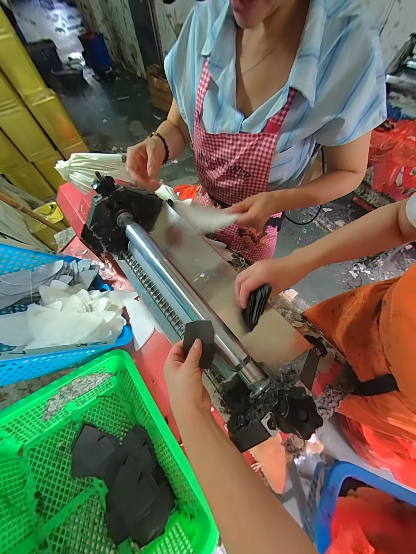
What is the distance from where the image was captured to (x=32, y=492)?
36.5 cm

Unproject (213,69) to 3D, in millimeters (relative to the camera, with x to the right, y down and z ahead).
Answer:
(9, -373, 344)

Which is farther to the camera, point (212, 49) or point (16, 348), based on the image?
point (16, 348)

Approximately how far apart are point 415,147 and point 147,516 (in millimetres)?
1478

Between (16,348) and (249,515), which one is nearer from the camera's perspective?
(249,515)

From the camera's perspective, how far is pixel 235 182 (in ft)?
1.51

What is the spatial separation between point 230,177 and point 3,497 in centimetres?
74.0

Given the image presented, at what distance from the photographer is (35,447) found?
404 mm

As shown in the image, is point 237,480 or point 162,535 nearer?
point 237,480

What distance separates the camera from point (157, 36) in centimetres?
160.8

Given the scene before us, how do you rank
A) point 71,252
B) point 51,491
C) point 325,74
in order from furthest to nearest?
1. point 71,252
2. point 51,491
3. point 325,74

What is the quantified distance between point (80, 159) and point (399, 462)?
4.643 feet

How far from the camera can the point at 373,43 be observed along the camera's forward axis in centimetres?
27.6

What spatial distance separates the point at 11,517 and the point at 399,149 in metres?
1.60

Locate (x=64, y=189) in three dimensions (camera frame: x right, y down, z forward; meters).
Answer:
(-0.391, -0.238, 0.523)

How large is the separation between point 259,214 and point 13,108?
160.3 centimetres

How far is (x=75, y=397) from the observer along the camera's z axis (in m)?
0.44

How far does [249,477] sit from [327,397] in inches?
13.89

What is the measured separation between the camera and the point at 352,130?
32.8cm

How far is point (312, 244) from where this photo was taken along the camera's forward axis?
13.86 inches

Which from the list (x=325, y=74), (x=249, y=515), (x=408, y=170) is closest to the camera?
(x=249, y=515)

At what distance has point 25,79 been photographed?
1097mm

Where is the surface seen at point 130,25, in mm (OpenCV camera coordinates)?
(-674, -2186, 1661)
